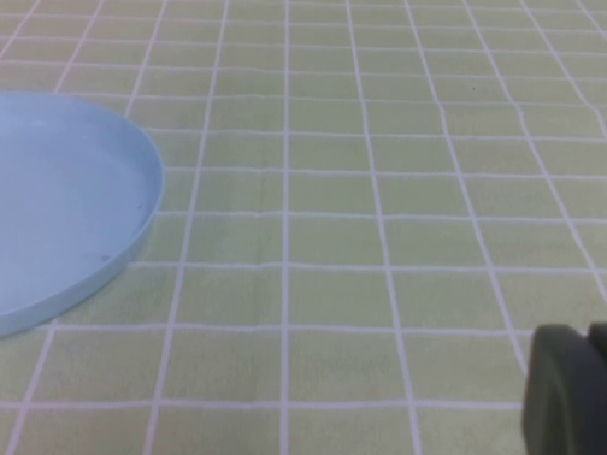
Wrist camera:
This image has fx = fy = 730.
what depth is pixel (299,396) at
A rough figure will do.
approximately 30cm

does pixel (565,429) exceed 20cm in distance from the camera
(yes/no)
no

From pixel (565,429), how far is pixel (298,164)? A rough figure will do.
approximately 34cm

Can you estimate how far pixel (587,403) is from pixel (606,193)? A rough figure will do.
approximately 36cm

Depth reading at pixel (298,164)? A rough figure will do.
approximately 43cm

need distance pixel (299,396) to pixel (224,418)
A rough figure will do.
approximately 3cm

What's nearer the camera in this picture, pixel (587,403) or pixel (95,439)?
pixel (587,403)

